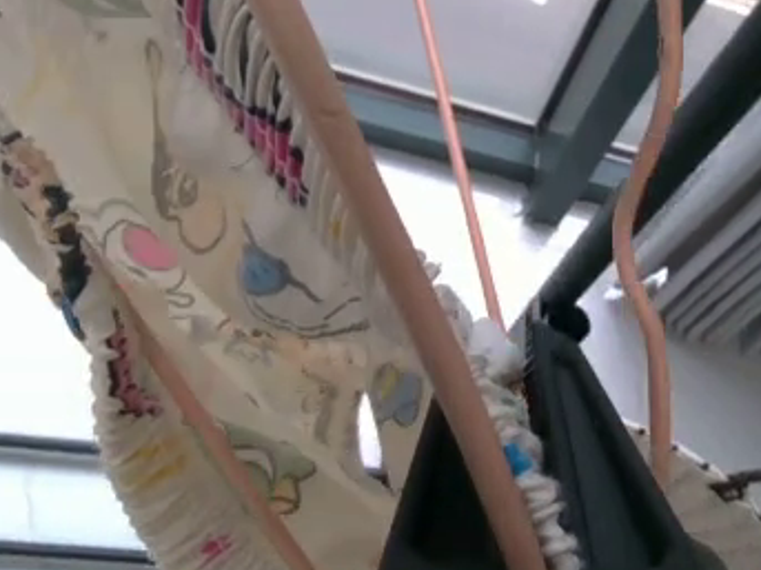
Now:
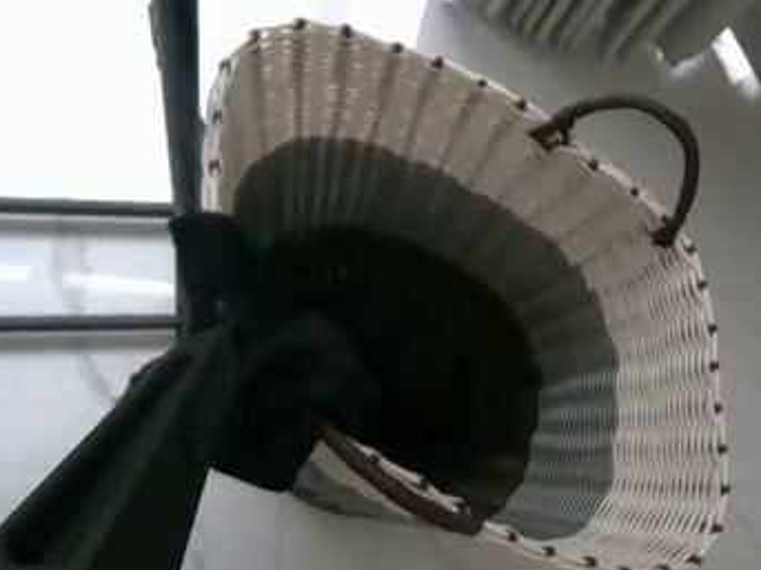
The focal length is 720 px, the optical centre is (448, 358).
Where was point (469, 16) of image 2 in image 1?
[631, 315]
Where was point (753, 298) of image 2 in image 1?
out of view
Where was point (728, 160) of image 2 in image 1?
out of view
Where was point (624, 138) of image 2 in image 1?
out of view
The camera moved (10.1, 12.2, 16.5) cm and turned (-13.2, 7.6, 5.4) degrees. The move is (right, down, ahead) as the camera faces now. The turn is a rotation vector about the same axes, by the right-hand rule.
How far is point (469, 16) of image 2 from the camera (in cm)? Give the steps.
In image 1: (631, 315)
Lens distortion: small
Corrected for the turn = (631, 315) rotated by (13.2, -7.6, -5.4) degrees = (525, 133)
Disparity in y = 133 - 16 = 117 px
Pixels from centre = 133 - 358 = -225 px
Depth = (focal length * move down - pixels from centre * move ahead) / disparity = (720 * 12.2 - (-225) * 16.5) / 117 = (8784 - (-3712.5)) / 117 = 12496.5 / 117 = 106.8 cm
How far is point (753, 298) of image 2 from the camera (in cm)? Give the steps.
In image 1: out of view, so can't triangulate
Estimated depth: about 116.3 cm
